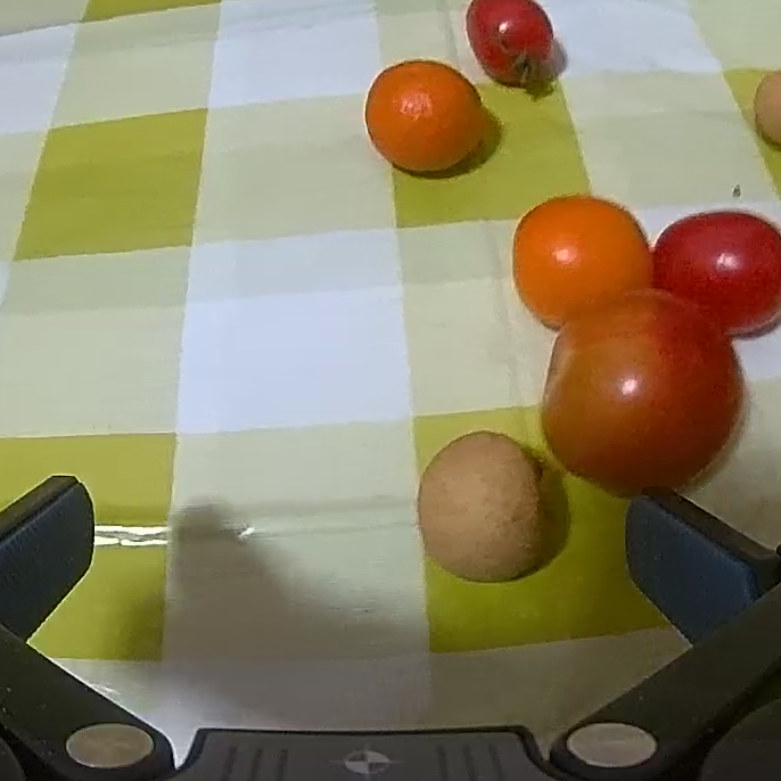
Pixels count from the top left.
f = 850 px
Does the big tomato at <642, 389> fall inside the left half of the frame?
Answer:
no
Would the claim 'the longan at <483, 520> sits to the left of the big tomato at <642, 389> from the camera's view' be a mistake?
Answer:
no
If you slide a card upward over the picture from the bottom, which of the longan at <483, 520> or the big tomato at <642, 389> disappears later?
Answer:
the big tomato
